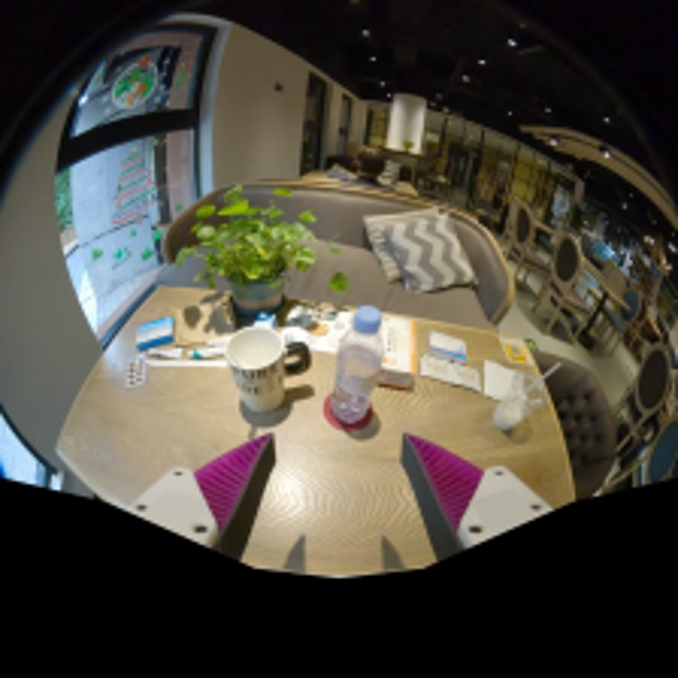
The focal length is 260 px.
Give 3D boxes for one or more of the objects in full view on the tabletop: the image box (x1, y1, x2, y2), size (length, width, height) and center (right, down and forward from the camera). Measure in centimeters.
1. white mug: [227, 327, 312, 412], [12.6, 9.0, 13.0], [-11.4, 5.6, 42.6] cm

